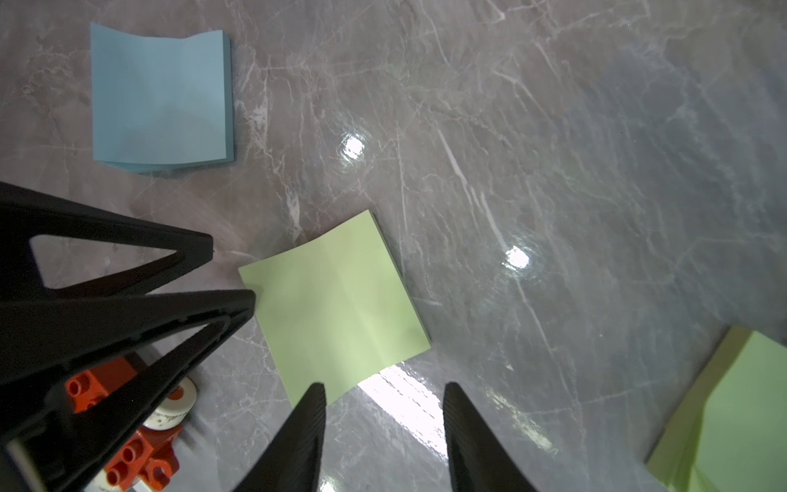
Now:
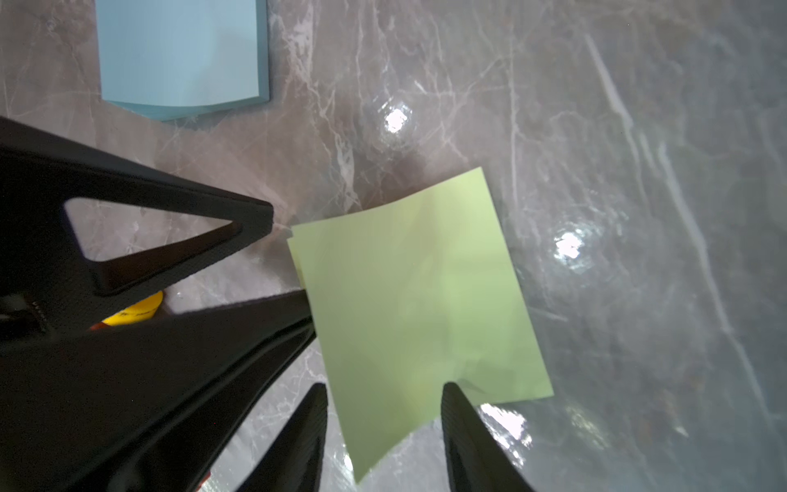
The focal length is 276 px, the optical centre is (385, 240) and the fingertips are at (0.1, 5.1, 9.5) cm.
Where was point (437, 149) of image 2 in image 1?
[356, 196]
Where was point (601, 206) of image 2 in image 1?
[454, 230]
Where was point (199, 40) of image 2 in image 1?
[176, 116]
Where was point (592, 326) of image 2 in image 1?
[456, 307]
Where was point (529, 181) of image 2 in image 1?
[413, 216]
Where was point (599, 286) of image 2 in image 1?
[458, 280]
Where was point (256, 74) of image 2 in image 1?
[223, 142]
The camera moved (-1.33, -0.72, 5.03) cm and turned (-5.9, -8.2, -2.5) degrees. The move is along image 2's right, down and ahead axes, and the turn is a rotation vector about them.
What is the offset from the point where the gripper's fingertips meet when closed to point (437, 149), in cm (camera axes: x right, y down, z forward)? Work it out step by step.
Match in image 1: (356, 196)
Lens distortion: small
Without the rotation = (356, 196) rotated by (5.9, 8.2, 2.5) degrees = (398, 166)
Disparity in x = 398 − 437 = -39 px
Pixels from centre = 398 − 385 = 13 px
Depth = (focal length × move right − pixels from centre × move ahead) ÷ disparity = (276 × (-1.33) − 13 × 5.03) ÷ (-39) = (-367.08 − 65.39) ÷ (-39) = -432.47 ÷ (-39) = 11.1 cm
Right of the camera ≈ 2.1 cm
Down from the camera ≈ -3.4 cm
Offset = (right, down, depth) − fingertips = (2.1, -3.4, 11.1) − (0.1, 5.1, 9.5) = (2.0, -8.5, 1.6) cm
Is that point where the fingertips would close? no
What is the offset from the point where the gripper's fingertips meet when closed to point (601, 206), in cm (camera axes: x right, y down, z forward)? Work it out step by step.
Match in image 1: (454, 230)
Lens distortion: small
Without the rotation = (454, 230) rotated by (5.9, 8.2, 2.5) degrees = (500, 204)
Disparity in x = 500 − 601 = -101 px
Pixels from centre = 500 − 385 = 115 px
Depth = (focal length × move right − pixels from centre × move ahead) ÷ disparity = (276 × (-1.33) − 115 × 5.03) ÷ (-101) = (-367.08 − 578.45) ÷ (-101) = -945.53 ÷ (-101) = 9.4 cm
Right of the camera = (x − centre x) × depth ÷ focal length = (601 − 385) × 9.4 ÷ 276 = 7.4 cm
Down from the camera = (y − centre y) × depth ÷ focal length = (206 − 240) × 9.4 ÷ 276 = -1.2 cm
Offset = (right, down, depth) − fingertips = (7.4, -1.2, 9.4) − (0.1, 5.1, 9.5) = (7.3, -6.3, -0.1) cm
Is that point where the fingertips would close? no
